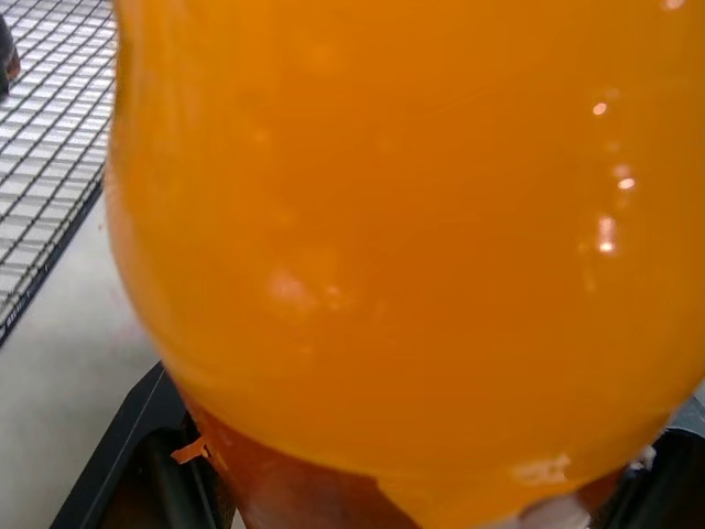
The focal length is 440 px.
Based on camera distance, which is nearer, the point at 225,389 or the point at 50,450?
the point at 225,389

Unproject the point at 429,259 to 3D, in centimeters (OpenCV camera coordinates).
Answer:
(1.3, -0.1, 7.7)

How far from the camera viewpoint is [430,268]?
7.6cm

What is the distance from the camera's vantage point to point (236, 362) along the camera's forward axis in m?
0.065

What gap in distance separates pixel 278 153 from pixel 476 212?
4.5 centimetres

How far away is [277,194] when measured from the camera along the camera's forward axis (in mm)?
90

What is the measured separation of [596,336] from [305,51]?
9.1 centimetres

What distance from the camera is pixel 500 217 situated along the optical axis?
0.088 metres

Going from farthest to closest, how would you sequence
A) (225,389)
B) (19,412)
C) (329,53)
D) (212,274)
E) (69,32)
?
1. (69,32)
2. (19,412)
3. (329,53)
4. (212,274)
5. (225,389)

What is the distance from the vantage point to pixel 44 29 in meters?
0.286

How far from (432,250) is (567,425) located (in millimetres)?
35

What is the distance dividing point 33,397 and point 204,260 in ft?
0.308

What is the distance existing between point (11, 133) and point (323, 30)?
194 millimetres

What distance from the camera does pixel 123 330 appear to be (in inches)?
5.96

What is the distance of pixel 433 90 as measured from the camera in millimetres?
105

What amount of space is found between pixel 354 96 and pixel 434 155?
0.024 metres

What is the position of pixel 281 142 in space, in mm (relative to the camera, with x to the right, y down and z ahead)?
(-16, -28, 98)

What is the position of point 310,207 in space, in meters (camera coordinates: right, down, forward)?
(-0.008, -0.012, 0.086)

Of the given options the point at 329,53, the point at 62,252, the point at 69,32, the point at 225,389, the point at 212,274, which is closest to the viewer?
the point at 225,389

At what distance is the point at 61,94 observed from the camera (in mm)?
240

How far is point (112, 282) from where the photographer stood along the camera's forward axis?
0.536ft

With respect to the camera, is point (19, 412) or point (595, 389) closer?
point (595, 389)

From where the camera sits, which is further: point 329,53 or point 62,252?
point 62,252
